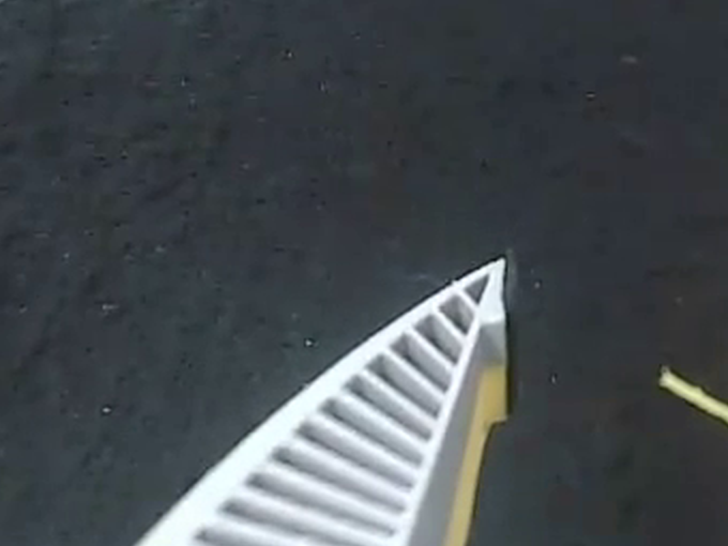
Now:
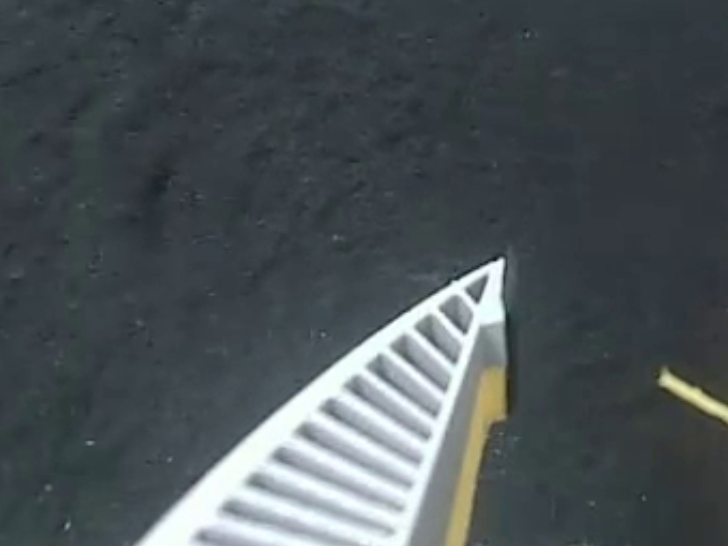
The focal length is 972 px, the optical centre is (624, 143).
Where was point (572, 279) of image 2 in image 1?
[370, 292]
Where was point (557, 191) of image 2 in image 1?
[343, 207]
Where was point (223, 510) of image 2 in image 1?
on the gripper
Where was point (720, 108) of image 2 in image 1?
[503, 85]
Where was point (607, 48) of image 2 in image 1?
[377, 50]
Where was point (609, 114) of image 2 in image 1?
[388, 117]
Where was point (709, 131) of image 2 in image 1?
[495, 111]
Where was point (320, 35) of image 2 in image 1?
[62, 102]
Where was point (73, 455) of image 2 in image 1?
out of view
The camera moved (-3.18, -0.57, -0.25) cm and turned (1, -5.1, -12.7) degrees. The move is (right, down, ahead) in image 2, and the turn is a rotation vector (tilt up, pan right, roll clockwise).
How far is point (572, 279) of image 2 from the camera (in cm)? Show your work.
Match in image 1: (370, 292)
Lens distortion: small
Without the rotation = (370, 292) rotated by (-1, 5.1, 12.7) degrees = (432, 257)
Disparity in x = 432 - 572 = -140 px
Pixels from centre = 432 - 624 = -192 px
Depth = (focal length * move right - pixels from centre * move ahead) / disparity = (972 * (-3.18) - (-192) * (-0.25)) / (-140) = (-3090.96 - 48) / (-140) = -3138.96 / (-140) = 22.4 cm
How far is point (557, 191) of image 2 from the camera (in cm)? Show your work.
Match in image 1: (343, 207)
Lens distortion: small
Without the rotation = (343, 207) rotated by (-1, 5.1, 12.7) degrees = (425, 170)
Disparity in x = 425 - 557 = -132 px
Pixels from centre = 425 - 624 = -199 px
Depth = (focal length * move right - pixels from centre * move ahead) / disparity = (972 * (-3.18) - (-199) * (-0.25)) / (-132) = (-3090.96 - 49.75) / (-132) = -3140.71 / (-132) = 23.8 cm
